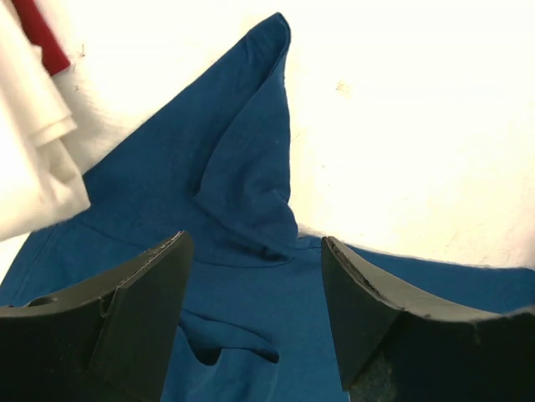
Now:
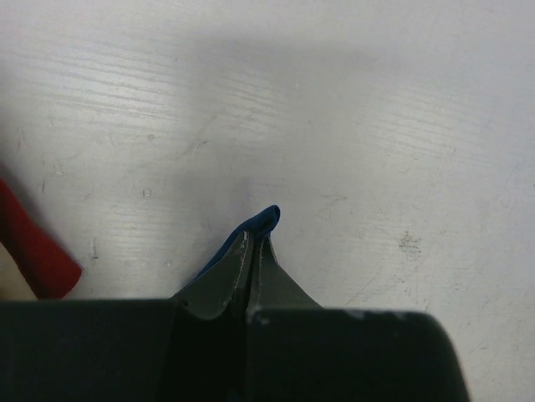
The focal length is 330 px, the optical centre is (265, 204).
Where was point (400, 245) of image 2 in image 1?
[336, 88]
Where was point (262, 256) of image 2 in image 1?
on the gripper
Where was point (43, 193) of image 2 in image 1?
out of view
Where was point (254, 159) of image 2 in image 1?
out of view
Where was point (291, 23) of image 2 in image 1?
out of view
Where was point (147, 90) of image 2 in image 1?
out of view
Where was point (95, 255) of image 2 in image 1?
[83, 53]
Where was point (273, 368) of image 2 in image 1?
on the gripper
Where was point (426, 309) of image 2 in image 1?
[359, 154]
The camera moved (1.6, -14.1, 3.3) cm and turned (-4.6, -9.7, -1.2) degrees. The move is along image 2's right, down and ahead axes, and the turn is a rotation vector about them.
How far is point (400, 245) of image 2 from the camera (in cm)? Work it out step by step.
In image 1: (336, 88)
Lens distortion: small
Corrected for the turn = (336, 88) rotated by (4.6, 9.7, 1.2) degrees = (404, 52)
Parallax in y = 52 - 245 = -193 px
Pixels from centre = 52 - 204 = -152 px
Depth = (focal length · move down - pixels from centre · move ahead) / parallax = (330 · (-14.1) - (-152) · 3.3) / (-193) = (-4653 - (-501.6)) / (-193) = -4151.4 / (-193) = 21.5 cm
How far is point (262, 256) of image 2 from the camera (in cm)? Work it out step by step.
In image 1: it moves with the camera, so can't triangulate
Depth by eye ≈ 11.2 cm
